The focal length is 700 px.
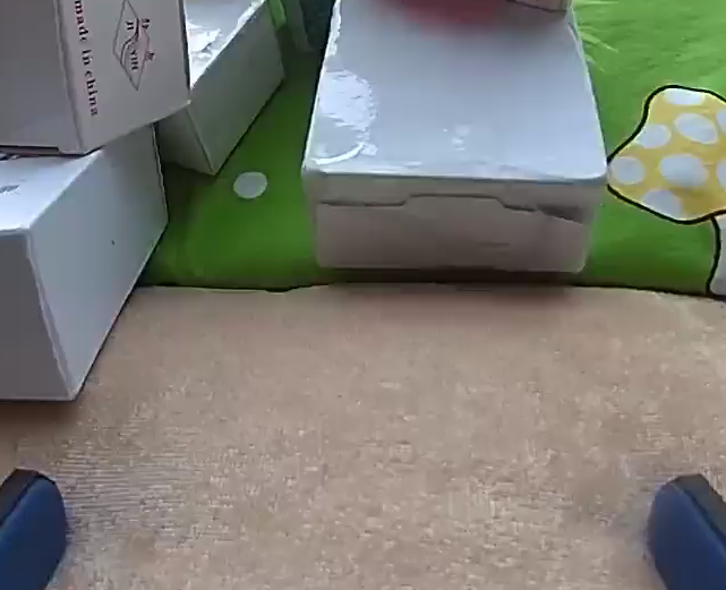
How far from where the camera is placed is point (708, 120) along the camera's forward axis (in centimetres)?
18.8

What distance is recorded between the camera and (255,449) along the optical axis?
0.360ft

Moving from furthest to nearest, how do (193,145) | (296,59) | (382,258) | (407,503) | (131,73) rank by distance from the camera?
(296,59) > (193,145) > (382,258) > (131,73) > (407,503)

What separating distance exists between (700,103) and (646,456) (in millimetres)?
133

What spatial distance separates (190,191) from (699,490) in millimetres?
153

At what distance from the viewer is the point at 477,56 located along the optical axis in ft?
0.53

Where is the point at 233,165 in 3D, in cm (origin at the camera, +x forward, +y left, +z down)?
(19.7, 3.7, -3.7)

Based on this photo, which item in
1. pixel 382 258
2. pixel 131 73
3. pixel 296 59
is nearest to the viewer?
pixel 131 73

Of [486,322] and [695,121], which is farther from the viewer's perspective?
[695,121]

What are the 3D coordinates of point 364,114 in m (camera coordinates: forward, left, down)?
(0.152, 0.000, -0.040)

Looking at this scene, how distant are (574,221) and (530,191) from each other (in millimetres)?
13

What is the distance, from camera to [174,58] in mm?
152

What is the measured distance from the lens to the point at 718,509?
86 millimetres

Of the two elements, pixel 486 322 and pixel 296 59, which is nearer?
pixel 486 322

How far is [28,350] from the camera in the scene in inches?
4.47

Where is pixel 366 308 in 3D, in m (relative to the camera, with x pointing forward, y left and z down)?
(0.151, -0.001, 0.003)

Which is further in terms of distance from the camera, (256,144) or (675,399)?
(256,144)

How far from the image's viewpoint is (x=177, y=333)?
0.460 ft

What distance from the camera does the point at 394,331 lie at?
0.454 feet

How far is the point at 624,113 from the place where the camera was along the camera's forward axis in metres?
0.19

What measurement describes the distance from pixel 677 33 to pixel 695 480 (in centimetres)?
17.7

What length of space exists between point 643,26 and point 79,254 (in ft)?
0.64

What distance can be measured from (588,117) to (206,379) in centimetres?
9.9
